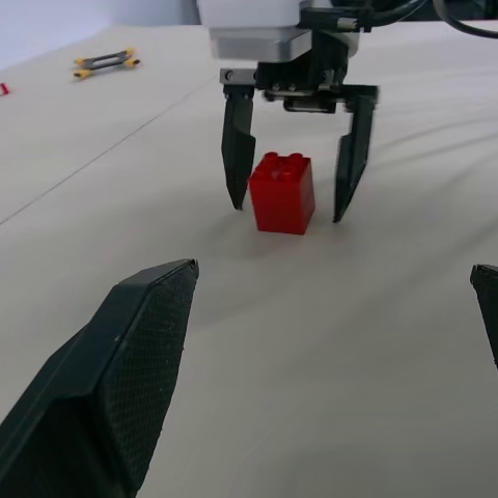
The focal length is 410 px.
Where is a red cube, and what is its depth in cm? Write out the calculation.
Position in the image: (280, 182)
Edges: (282, 157), (282, 231)
Apparent span = 231 - 157 = 74 px
Physical span ~ 4.8 cm
Distance from the camera = focal length * physical span / apparent span = 410 * 4.8 / 74 = 26.6 cm
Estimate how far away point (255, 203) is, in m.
0.26
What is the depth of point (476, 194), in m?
0.28
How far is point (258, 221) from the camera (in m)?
0.27
